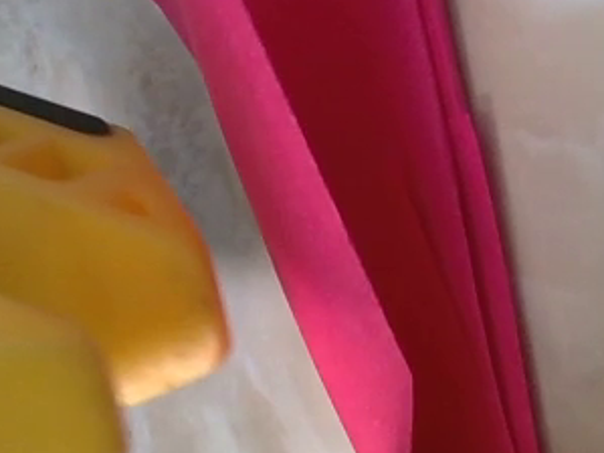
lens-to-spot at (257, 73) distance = 91 millimetres
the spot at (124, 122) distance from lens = 173 millimetres
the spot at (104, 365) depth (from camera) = 72 millimetres
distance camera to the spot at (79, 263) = 88 millimetres
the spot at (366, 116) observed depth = 82 millimetres
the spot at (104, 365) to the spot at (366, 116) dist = 35 millimetres
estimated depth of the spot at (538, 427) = 78 millimetres
